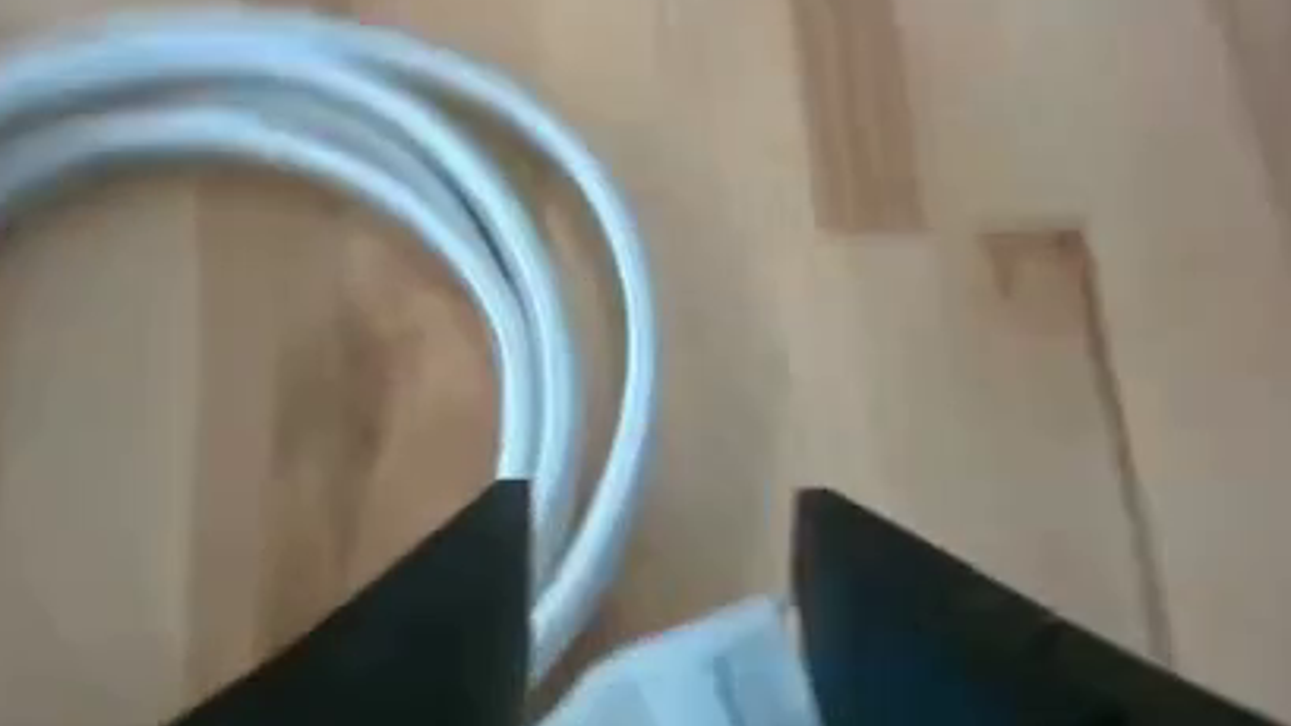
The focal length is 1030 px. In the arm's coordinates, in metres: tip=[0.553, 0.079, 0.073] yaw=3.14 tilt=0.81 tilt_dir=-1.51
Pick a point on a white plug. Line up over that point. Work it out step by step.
White plug: at (683, 721)
Spot straight below the gripper: (662, 623)
Gap right in the picture ≈ 0.002 m
Gap up in the picture ≈ -0.016 m
Picture right, in the arm's axes = (cos(yaw), sin(yaw)) = (cos(3.14), sin(3.14)) = (-1.000, 0.002)
Picture up, in the arm's axes = (-sin(yaw), cos(yaw)) = (-0.002, -1.000)
Move = gap right × picture right + gap up × picture up = 0.002 × (-1.000, 0.002) + (-0.016) × (-0.002, -1.000) = (-0.002, 0.016) m
Target = tip + move = (0.553, 0.079) + (-0.002, 0.016) = (0.551, 0.095) m
Distance to move = √((-0.002)² + 0.016²) = 0.016 m
Lined up already (within 0.02 m)? 0.016 < 0.02, so yes
